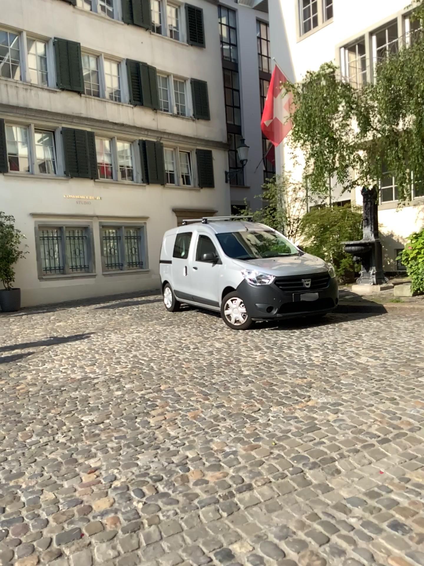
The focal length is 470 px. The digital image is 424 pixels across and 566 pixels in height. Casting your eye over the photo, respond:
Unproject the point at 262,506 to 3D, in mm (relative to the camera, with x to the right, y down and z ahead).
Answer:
(258, 1160, 2424)

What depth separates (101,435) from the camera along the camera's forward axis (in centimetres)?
345

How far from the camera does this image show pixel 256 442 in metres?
3.13

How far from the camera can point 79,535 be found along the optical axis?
7.54 ft

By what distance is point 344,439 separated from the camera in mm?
3051

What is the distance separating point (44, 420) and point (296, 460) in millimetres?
2124

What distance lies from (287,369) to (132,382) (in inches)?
61.2

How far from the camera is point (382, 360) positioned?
463 centimetres

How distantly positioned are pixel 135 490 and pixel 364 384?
221 cm

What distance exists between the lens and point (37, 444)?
3385mm

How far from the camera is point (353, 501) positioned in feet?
7.83

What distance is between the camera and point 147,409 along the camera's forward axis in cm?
393

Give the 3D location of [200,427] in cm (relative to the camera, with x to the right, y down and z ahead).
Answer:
(-9, 107, 346)

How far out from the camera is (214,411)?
12.3ft

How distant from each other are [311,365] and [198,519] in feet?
8.54

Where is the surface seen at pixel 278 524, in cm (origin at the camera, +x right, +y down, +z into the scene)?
(32, 117, 227)
